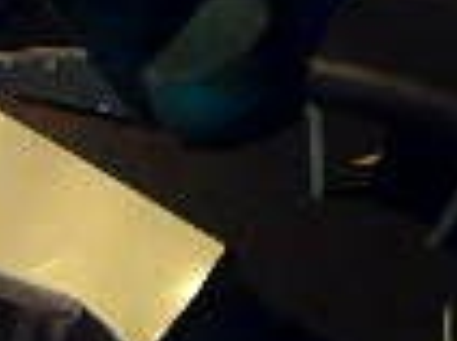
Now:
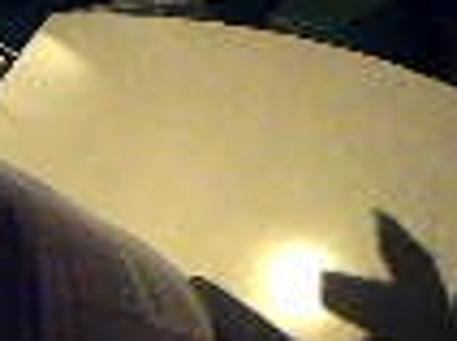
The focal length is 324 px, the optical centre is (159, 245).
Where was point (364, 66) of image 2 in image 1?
[80, 173]
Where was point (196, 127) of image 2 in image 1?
[3, 209]
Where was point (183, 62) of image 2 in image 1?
[6, 160]
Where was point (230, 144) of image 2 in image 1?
[15, 222]
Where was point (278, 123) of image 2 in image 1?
[36, 209]
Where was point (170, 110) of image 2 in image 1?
out of view
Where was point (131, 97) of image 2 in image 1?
out of view
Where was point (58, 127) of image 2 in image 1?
out of view
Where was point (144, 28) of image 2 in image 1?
out of view
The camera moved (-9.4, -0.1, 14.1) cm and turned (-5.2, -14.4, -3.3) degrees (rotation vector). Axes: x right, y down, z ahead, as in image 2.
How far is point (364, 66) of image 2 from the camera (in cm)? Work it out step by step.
Match in image 1: (80, 173)
Lens distortion: too large to triangulate
Depth ≈ 12.7 cm
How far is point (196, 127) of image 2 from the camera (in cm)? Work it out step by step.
Match in image 1: (3, 209)
Lens distortion: too large to triangulate
Depth ≈ 18.5 cm
